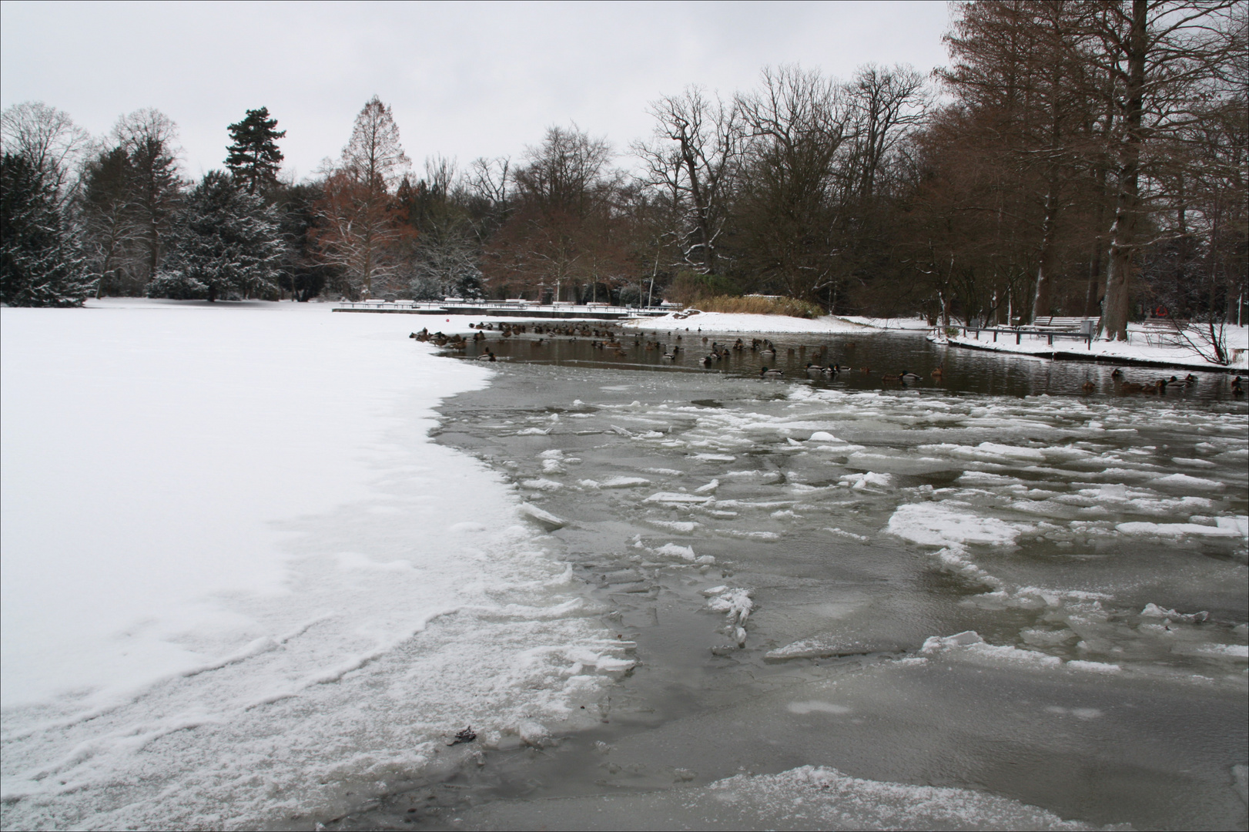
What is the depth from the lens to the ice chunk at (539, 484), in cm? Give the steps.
Opposite edges: (521, 481), (563, 486)
Actual size parallel to the image plane: about 29.4 cm
Size in the image = sqrt((563 - 521)^2 + (486 - 481)^2) = 42 px
Focal length: about 760 px
Depth = focal length * actual size / size in the image = 760 * 29.4 / 42 = 532.0 cm
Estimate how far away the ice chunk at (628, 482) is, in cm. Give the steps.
Opposite edges: (600, 483), (649, 481)
Actual size parallel to the image plane: about 35.2 cm
Size in the image = sqrt((649 - 600)^2 + (483 - 481)^2) = 49 px
Depth = focal length * actual size / size in the image = 760 * 35.2 / 49 = 546.0 cm
